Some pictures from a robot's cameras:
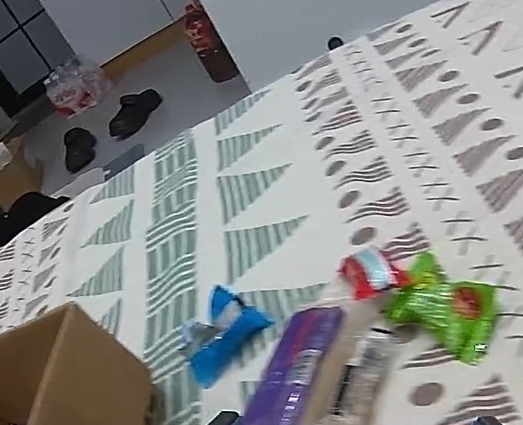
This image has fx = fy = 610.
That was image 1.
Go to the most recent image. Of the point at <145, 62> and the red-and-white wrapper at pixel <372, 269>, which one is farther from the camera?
point at <145, 62>
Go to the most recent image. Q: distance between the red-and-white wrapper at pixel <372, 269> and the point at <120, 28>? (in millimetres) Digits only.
2677
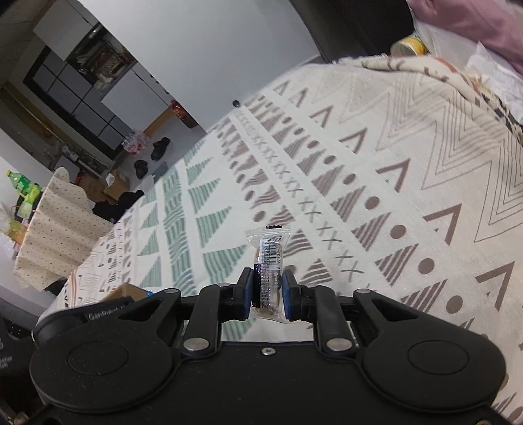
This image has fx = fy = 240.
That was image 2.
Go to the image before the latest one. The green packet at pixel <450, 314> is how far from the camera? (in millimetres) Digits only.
305
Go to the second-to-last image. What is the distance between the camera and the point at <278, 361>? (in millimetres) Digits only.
338
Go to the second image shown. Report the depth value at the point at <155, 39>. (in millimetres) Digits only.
959
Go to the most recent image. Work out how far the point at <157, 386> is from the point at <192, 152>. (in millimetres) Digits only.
569
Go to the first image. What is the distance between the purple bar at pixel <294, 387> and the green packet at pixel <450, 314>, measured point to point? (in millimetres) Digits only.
91
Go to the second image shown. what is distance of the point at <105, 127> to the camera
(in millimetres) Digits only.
2579
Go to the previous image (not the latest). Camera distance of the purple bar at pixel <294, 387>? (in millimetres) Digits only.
309
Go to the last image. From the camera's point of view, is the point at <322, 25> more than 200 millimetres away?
Yes
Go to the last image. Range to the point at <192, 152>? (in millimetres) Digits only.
552
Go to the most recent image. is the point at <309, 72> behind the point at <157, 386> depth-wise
Yes
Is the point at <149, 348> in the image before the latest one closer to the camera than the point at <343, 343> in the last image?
No
